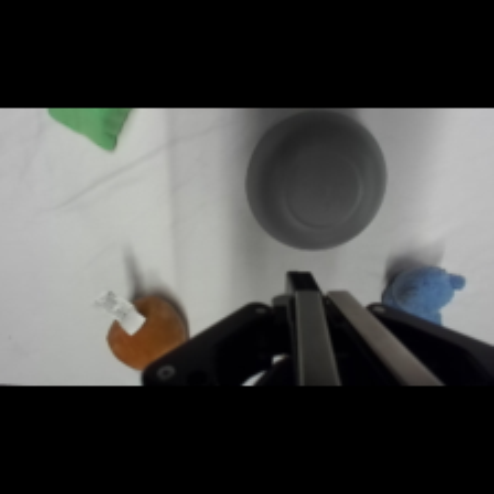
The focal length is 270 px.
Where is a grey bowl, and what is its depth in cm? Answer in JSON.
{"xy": [318, 179], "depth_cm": 28.8}
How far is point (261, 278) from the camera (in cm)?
39.4
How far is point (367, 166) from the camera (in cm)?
28.6
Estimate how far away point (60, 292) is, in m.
0.41
